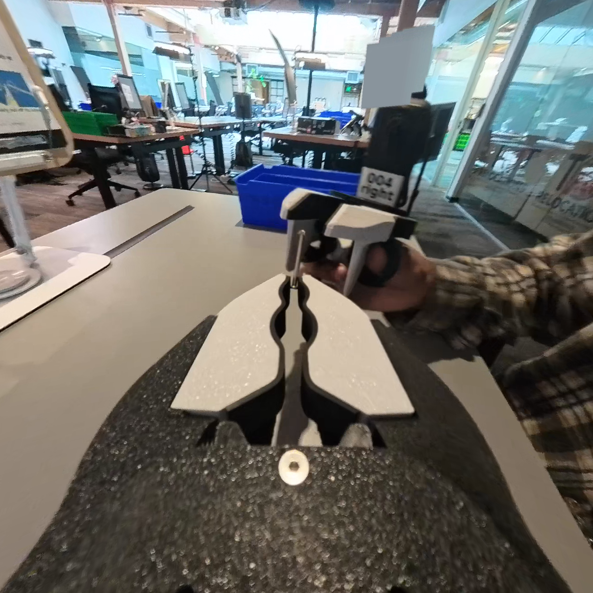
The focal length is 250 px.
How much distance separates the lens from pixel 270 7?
4.990 metres

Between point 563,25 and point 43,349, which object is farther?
point 563,25

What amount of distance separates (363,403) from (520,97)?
4.216 metres

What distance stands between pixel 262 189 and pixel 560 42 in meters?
3.756

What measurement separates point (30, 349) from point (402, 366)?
0.379 metres

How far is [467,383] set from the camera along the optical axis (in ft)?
0.891

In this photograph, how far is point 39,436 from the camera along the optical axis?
0.205 meters

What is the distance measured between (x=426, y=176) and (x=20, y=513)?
605.0 cm

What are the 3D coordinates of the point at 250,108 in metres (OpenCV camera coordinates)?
(-0.649, -2.654, 3.519)

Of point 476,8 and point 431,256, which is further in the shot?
point 476,8

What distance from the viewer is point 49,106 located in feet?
1.135

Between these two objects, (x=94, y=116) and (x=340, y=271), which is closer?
(x=340, y=271)

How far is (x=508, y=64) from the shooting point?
2837 mm

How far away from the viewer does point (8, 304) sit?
318mm

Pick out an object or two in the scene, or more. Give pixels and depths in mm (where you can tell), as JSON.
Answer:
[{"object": "long thin silvery screw", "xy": [298, 256], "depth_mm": 145}, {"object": "grey desk", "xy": [96, 321], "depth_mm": 312}, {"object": "blue bin", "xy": [286, 189]}]

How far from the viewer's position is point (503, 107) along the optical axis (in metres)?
2.960

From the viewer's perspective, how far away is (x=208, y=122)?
3104mm

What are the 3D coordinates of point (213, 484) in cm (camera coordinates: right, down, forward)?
(-1.6, 3.5, 4.7)
